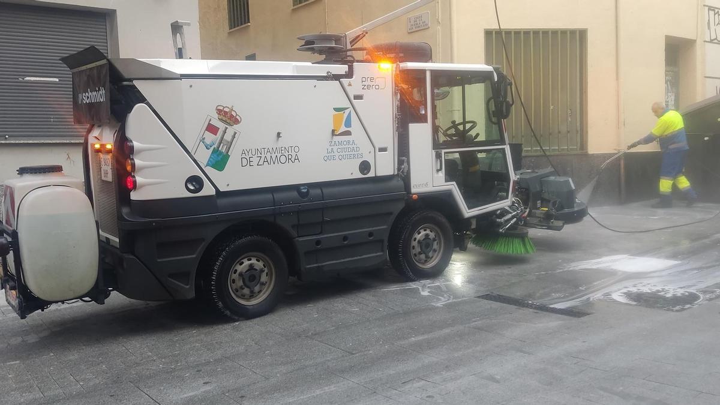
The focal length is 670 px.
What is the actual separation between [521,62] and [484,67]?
4.79m

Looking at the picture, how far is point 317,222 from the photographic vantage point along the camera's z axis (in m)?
6.39

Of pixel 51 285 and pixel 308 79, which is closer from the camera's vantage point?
pixel 51 285

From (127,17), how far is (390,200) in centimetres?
595

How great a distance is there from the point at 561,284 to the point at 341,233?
2.46 meters

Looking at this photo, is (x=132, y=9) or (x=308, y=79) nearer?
(x=308, y=79)

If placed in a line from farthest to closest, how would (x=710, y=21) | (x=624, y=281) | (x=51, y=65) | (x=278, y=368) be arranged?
(x=710, y=21) > (x=51, y=65) > (x=624, y=281) > (x=278, y=368)

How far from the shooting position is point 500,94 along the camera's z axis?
7746 millimetres

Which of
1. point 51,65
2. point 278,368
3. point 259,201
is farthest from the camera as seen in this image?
point 51,65

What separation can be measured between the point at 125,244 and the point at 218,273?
2.69 feet

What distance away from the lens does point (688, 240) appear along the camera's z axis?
919 cm

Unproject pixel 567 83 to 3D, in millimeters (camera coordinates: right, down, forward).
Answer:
(3843, -2214, 12484)

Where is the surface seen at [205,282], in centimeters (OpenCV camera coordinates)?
(-136, 71, 592)

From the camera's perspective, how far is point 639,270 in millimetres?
7617

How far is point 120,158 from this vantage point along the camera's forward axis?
538 cm

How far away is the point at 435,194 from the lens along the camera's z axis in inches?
286

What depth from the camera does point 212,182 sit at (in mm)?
5723

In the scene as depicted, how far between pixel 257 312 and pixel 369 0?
8.69 meters

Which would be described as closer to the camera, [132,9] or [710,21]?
[132,9]

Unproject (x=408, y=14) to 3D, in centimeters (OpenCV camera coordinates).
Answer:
(89, -342, 1222)

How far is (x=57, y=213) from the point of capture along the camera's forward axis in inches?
204

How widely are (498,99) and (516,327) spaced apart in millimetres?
3096

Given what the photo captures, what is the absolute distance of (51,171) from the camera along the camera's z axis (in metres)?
5.68
